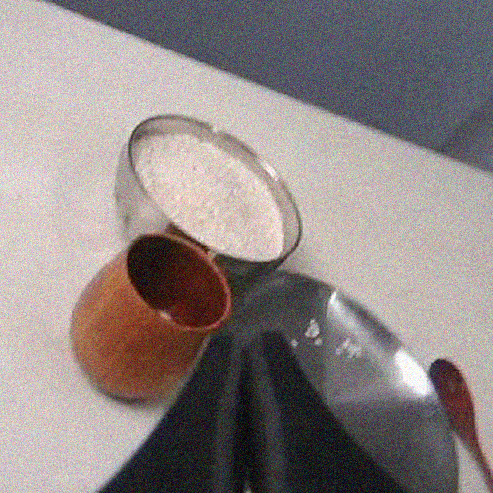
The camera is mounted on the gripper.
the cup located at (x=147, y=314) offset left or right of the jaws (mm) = 46 left
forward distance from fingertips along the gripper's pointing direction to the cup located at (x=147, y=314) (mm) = 214
